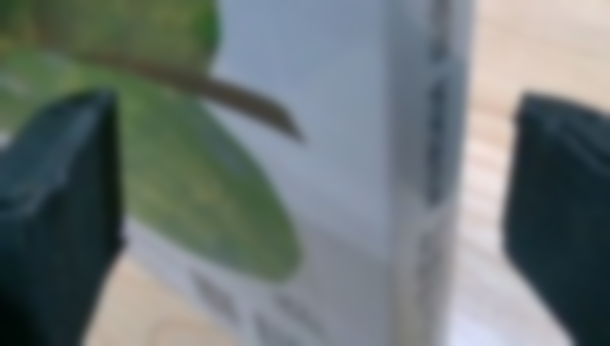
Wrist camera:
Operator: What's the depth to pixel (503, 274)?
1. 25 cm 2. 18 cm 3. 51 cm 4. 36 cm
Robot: 2. 18 cm
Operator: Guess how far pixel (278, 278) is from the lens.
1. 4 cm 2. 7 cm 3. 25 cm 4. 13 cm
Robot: 4. 13 cm
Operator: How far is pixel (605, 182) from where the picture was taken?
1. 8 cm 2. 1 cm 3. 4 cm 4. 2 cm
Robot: 1. 8 cm
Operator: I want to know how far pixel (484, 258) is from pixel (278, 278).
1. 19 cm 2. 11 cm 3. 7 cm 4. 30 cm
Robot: 3. 7 cm
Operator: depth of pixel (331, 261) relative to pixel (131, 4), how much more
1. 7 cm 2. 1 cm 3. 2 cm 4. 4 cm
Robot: 3. 2 cm
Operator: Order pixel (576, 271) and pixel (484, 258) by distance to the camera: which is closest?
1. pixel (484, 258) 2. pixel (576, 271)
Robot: 2. pixel (576, 271)
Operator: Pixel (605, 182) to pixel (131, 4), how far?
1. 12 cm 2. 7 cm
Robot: 2. 7 cm
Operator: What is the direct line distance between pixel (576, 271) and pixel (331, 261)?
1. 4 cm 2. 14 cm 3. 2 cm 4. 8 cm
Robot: 1. 4 cm
